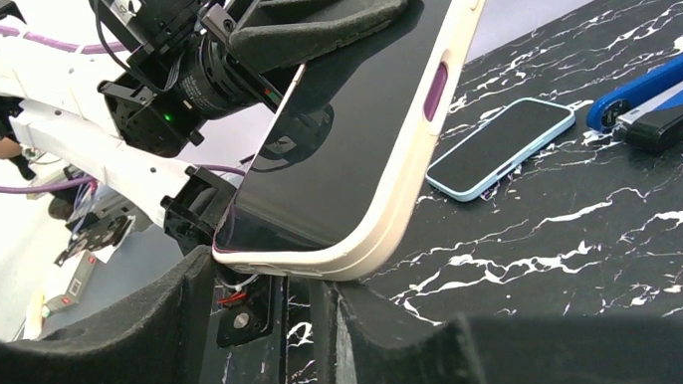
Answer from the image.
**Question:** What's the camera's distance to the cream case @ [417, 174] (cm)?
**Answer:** It's roughly 10.1 cm from the lens.

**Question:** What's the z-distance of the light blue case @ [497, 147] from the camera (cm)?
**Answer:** 45.7 cm or so.

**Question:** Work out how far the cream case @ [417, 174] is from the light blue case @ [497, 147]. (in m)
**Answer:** My estimate is 0.410 m.

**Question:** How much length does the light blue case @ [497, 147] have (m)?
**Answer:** I make the light blue case @ [497, 147] about 0.156 m.

